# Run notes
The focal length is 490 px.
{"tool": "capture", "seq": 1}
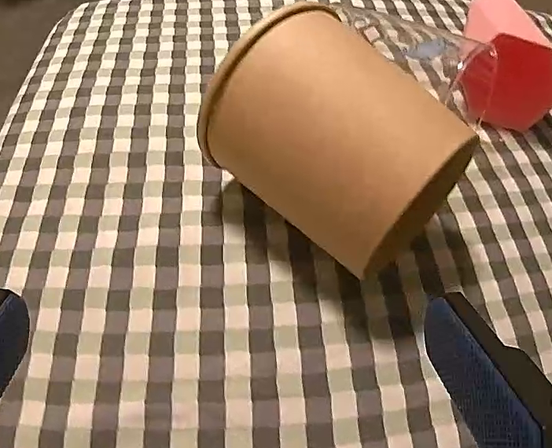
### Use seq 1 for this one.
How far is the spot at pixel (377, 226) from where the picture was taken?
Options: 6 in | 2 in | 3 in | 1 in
6 in

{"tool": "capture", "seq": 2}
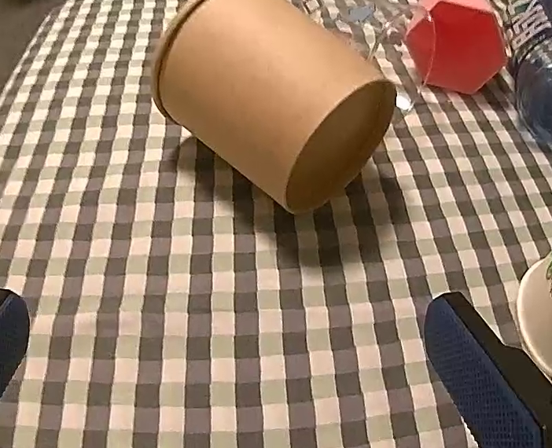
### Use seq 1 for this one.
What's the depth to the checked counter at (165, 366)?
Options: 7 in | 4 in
7 in

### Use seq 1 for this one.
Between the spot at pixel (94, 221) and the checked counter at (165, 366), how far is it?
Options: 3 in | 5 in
3 in

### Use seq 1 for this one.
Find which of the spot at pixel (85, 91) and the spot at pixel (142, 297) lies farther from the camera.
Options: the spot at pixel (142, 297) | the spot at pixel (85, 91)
the spot at pixel (85, 91)

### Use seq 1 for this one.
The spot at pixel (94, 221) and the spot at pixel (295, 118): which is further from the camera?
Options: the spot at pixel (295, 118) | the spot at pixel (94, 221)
the spot at pixel (94, 221)

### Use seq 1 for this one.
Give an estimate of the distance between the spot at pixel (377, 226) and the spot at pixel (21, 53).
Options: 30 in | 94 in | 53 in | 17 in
53 in

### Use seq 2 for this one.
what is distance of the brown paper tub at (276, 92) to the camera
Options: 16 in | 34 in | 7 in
7 in

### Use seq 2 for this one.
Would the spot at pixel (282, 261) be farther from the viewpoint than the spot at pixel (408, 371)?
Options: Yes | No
Yes

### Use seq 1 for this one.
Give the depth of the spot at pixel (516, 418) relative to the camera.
3 in

